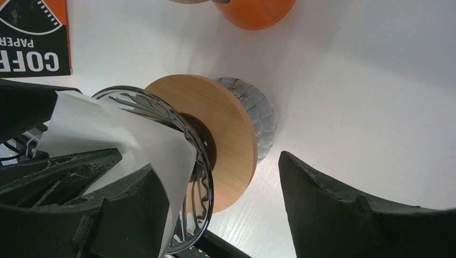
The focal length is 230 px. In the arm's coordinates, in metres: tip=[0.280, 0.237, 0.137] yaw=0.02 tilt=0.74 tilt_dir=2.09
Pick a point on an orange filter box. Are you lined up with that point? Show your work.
Orange filter box: at (34, 19)
Going straight down, the gripper lands at: (241, 143)
Gap right in the image ~ -0.333 m
Gap up in the image ~ 0.121 m
Image right, in the arm's axes = (cos(yaw), sin(yaw)) = (cos(0.02), sin(0.02)) = (1.000, 0.020)
Image up, in the arm's axes = (-sin(yaw), cos(yaw)) = (-0.020, 1.000)
Move = gap right * image right + gap up * image up = -0.333 * (1.000, 0.020) + 0.121 * (-0.020, 1.000) = (-0.335, 0.114) m
Target = tip + move = (0.280, 0.237) + (-0.335, 0.114) = (-0.055, 0.351) m
Length of the move = sqrt((-0.335)**2 + 0.114**2) = 0.354 m
Lined up (within 0.02 m)? 0.354 >= 0.02, so no
